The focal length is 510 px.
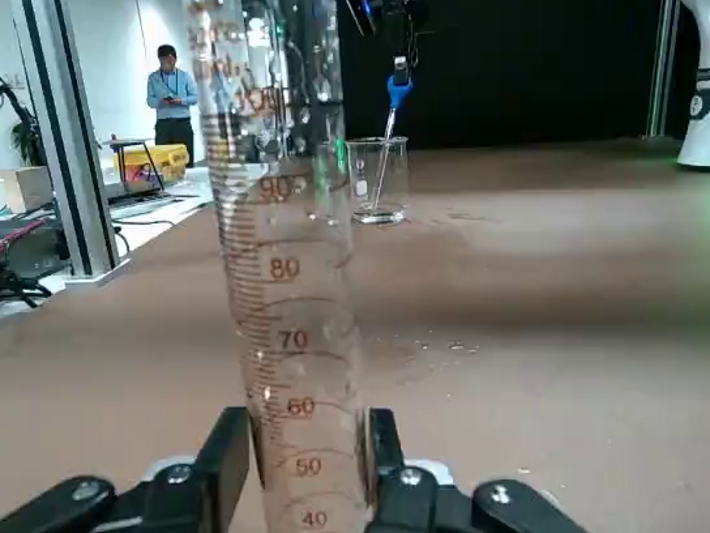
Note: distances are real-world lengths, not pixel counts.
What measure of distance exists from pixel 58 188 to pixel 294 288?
545 millimetres

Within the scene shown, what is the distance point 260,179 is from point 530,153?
1430mm

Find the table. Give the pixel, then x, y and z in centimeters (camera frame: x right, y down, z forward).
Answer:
(542,267), at (19.6, 0.1, 53.7)

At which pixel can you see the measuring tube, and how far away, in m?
(303, 353), 0.111 m

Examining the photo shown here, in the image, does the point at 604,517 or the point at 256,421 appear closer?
the point at 256,421

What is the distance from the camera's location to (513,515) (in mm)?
96

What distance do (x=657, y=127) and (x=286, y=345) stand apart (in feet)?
5.969

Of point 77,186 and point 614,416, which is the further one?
point 77,186

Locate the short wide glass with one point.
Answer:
(394,196)

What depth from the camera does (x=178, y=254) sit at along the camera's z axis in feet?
2.185

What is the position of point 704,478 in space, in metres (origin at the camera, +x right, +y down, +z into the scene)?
(0.165, 0.100, 0.243)

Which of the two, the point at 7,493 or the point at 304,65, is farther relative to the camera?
the point at 7,493

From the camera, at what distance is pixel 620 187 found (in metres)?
0.897

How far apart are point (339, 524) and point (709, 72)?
1.141 m

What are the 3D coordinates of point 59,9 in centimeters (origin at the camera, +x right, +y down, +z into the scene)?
(-30.3, -26.3, 50.4)

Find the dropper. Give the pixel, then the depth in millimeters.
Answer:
(398, 92), 719 millimeters

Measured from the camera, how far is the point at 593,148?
143.5cm

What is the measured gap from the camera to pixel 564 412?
29.8 centimetres

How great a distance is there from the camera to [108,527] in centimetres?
9.7

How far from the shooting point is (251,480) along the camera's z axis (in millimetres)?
258

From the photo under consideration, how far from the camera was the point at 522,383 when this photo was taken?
329mm

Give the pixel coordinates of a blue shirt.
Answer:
(172, 93)
